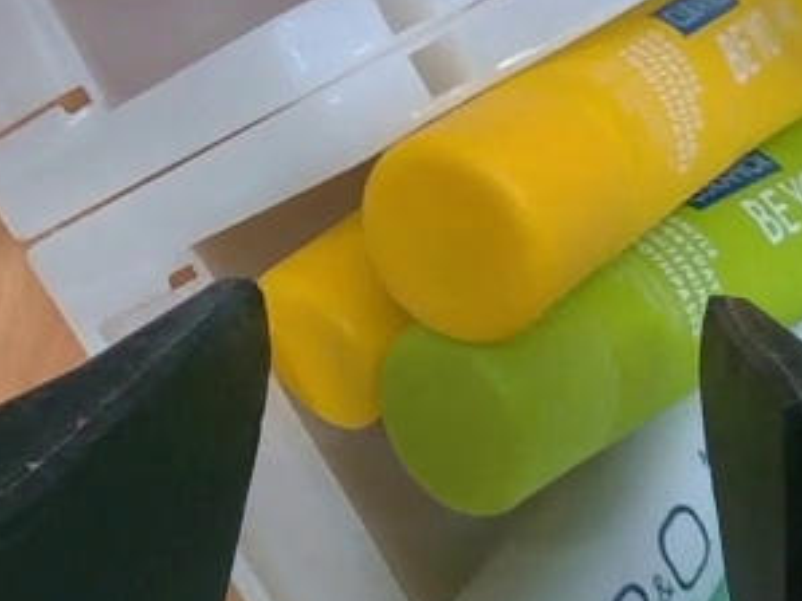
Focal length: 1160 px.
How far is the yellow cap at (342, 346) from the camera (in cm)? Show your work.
Real span ≈ 2.8 cm
Endpoints: (298, 253), (377, 420)
Span in the image = √((377 - 298)² + (420 - 253)²) = 185 px
Depth = focal length × real span / span in the image = 1160 × 2.8 / 185 = 17.6 cm
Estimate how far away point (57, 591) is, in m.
0.084
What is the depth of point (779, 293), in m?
0.197
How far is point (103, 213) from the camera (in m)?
0.172
